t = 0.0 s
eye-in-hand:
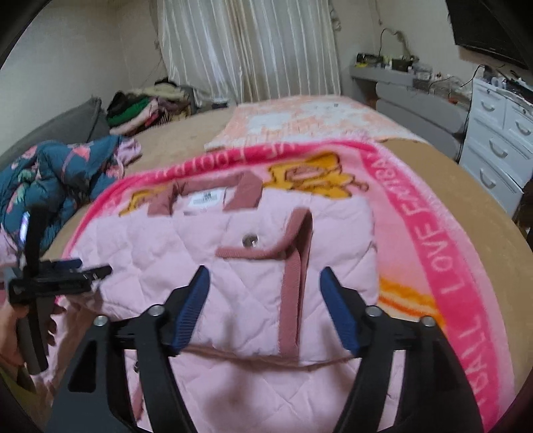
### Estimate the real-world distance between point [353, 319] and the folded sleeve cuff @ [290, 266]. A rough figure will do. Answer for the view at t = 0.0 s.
112mm

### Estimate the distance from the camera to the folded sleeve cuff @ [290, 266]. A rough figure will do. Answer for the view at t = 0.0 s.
180mm

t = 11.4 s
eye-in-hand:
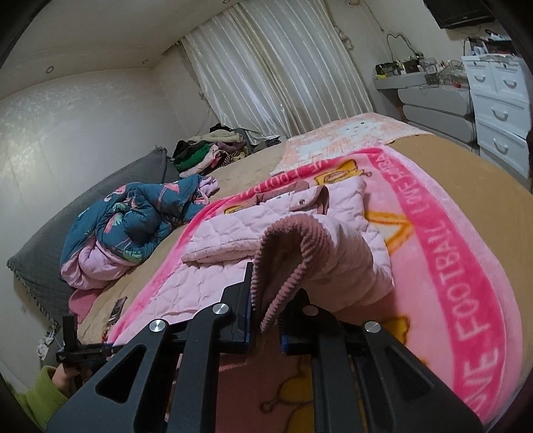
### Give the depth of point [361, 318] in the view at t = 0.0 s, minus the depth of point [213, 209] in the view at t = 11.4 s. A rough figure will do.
-883mm

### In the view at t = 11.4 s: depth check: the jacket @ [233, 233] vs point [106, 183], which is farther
point [106, 183]

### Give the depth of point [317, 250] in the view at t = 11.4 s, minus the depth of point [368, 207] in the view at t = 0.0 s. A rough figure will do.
-164mm

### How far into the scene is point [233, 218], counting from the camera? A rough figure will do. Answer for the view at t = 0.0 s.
228mm

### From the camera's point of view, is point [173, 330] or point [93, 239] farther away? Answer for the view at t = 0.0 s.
point [93, 239]

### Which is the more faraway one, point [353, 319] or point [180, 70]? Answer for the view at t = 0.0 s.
point [180, 70]

